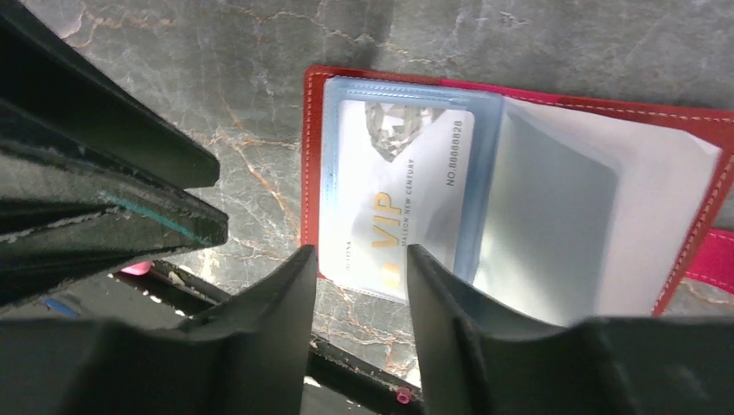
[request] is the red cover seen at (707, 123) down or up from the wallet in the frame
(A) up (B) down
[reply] A
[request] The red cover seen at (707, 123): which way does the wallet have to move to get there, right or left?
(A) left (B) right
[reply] B
